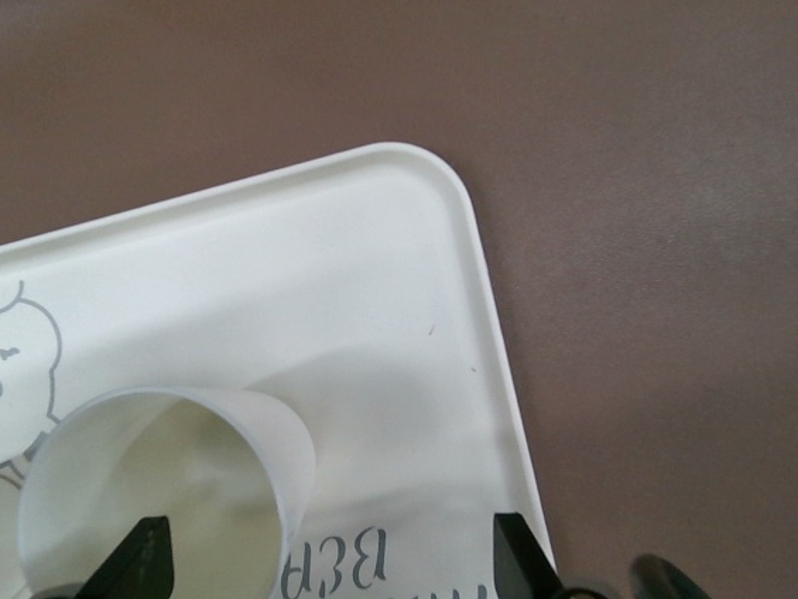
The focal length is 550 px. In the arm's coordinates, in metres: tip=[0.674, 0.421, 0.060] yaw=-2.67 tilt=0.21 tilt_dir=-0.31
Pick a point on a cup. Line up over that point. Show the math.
Cup: pixel (218, 459)
Where the gripper would land: (361, 476)
Offset right in the picture ≈ -0.059 m
Offset up in the picture ≈ 0.006 m
Picture right, in the arm's axes = (cos(yaw), sin(yaw)) = (cos(-2.67), sin(-2.67)) = (-0.891, -0.454)
Picture up, in the arm's axes = (-sin(yaw), cos(yaw)) = (0.454, -0.891)
Move = offset right · picture right + offset up · picture up = -0.059 · (-0.891, -0.454) + 0.006 · (0.454, -0.891) = (0.055, 0.021) m
Target = tip + move = (0.674, 0.421) + (0.055, 0.021) = (0.729, 0.442) m
Distance to move = √(0.055² + 0.021²) = 0.059 m
Lined up already (within 0.02 m)? 0.059 ≥ 0.02, so no
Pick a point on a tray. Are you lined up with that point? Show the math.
Tray: pixel (322, 286)
Where the gripper would land: (361, 476)
Offset right in the picture ≈ -0.015 m
Offset up in the picture ≈ 0.077 m
Picture right, in the arm's axes = (cos(yaw), sin(yaw)) = (cos(-2.67), sin(-2.67)) = (-0.891, -0.454)
Picture up, in the arm's axes = (-sin(yaw), cos(yaw)) = (0.454, -0.891)
Move = offset right · picture right + offset up · picture up = -0.015 · (-0.891, -0.454) + 0.077 · (0.454, -0.891) = (0.048, -0.062) m
Target = tip + move = (0.674, 0.421) + (0.048, -0.062) = (0.722, 0.359) m
Distance to move = √(0.048² + (-0.062)²) = 0.078 m
Lined up (within 0.02 m)? 0.078 ≥ 0.02, so no
